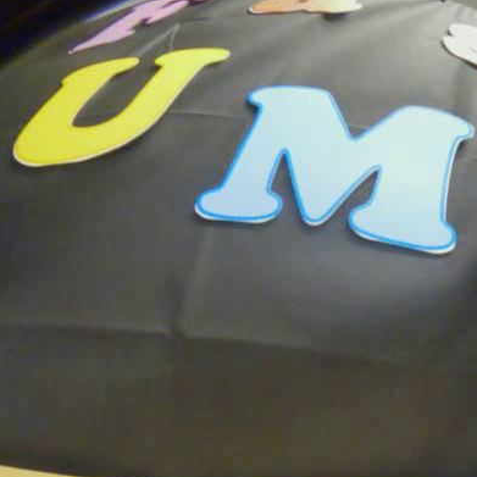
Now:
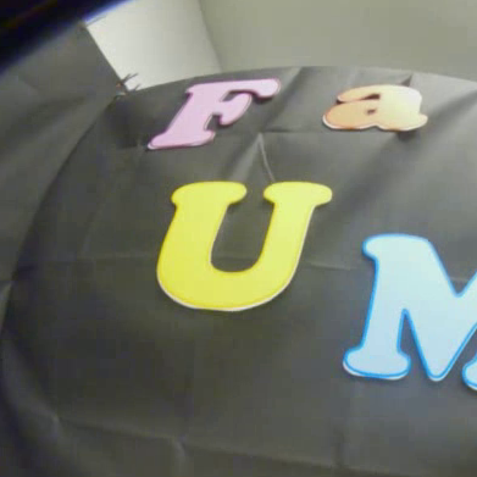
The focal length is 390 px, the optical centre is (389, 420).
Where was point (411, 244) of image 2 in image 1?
[308, 94]
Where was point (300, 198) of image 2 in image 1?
[192, 59]
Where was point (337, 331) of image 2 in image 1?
[196, 174]
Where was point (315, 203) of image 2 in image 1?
[207, 61]
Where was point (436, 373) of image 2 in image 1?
[314, 217]
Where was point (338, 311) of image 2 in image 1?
[202, 155]
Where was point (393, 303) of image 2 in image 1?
[271, 144]
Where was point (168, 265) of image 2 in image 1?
[29, 133]
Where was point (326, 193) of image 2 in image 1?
[222, 54]
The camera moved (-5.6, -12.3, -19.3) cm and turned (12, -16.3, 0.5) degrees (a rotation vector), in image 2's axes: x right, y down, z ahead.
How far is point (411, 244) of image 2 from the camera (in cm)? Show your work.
Same point in image 1: (308, 94)
Lens distortion: too large to triangulate
Depth ≈ 77.7 cm
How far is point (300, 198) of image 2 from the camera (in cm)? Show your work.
Same point in image 1: (192, 59)
Lens distortion: too large to triangulate
Depth ≈ 73.3 cm
